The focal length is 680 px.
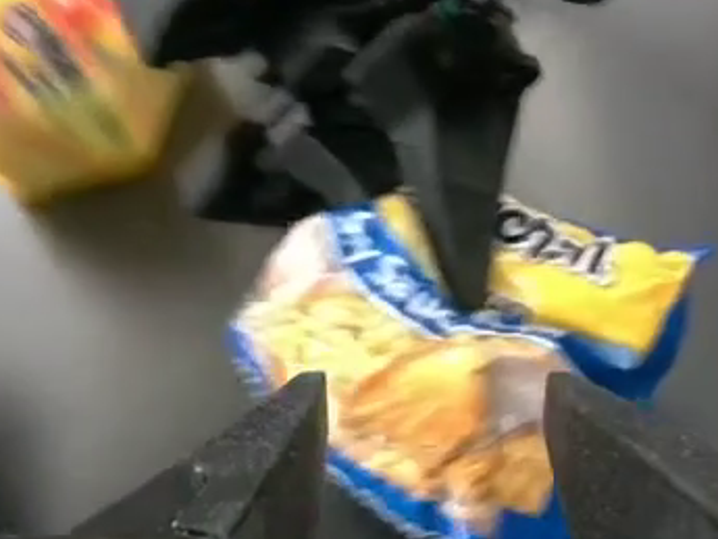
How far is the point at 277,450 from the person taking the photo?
76 mm

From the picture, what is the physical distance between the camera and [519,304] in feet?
0.59

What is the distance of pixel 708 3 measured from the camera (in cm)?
36.6

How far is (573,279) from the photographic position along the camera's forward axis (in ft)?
0.59

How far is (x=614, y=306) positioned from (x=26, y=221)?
1.247 ft

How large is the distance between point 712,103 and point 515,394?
225mm

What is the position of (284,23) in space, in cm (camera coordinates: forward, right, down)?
(20.8, -2.3, -7.5)

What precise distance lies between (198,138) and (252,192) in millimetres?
197

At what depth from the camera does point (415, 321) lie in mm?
171

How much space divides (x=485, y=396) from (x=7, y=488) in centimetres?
22.7

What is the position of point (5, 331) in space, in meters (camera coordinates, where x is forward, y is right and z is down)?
(0.360, -0.187, 0.033)

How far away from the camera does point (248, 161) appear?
9.54 inches

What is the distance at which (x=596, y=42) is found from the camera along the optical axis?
372 millimetres

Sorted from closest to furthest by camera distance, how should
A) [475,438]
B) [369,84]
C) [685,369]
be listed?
[475,438] → [369,84] → [685,369]

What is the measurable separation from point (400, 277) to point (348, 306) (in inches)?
0.62

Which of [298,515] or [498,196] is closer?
[298,515]

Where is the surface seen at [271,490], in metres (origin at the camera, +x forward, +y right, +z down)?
(0.071, -0.009, 0.023)

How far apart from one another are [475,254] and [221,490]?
0.12 metres

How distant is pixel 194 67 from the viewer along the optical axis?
506 mm

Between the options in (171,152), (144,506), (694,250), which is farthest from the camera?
(171,152)

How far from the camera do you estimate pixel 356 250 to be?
18.6cm

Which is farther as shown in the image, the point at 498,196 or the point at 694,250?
the point at 694,250

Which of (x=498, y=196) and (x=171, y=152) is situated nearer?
(x=498, y=196)
